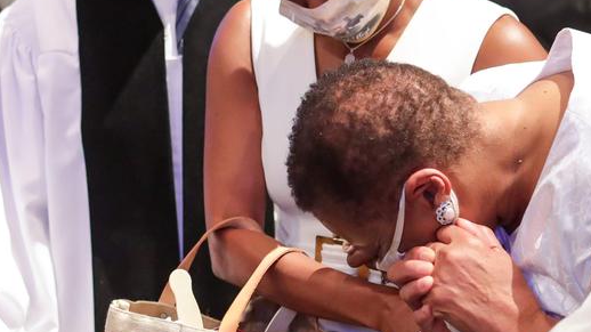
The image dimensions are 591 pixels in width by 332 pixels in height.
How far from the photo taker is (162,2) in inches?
131

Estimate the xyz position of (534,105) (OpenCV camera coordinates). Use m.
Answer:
(0.38, -0.10, 2.31)

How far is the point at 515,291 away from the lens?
7.08 ft

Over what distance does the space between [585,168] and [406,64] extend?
1.25 feet

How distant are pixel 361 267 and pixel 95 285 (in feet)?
2.85

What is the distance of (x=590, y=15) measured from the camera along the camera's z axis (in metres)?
4.09

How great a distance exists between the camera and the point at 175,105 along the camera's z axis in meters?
3.26

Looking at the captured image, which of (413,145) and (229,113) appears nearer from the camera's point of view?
(413,145)

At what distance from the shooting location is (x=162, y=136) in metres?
3.23

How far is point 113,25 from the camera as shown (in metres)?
3.27

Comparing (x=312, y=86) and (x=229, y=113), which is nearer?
(x=312, y=86)

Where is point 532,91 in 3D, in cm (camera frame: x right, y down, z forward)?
(39, -12, 234)

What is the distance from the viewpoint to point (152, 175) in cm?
322

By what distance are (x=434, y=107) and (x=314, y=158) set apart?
206 millimetres

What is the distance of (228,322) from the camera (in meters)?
2.31

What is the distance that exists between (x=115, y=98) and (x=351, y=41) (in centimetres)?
72

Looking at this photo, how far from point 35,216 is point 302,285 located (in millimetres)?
944

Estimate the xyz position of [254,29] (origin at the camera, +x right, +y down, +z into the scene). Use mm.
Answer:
(-81, -275, 2824)

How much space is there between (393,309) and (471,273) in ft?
0.79

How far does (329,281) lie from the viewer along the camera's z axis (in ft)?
8.05
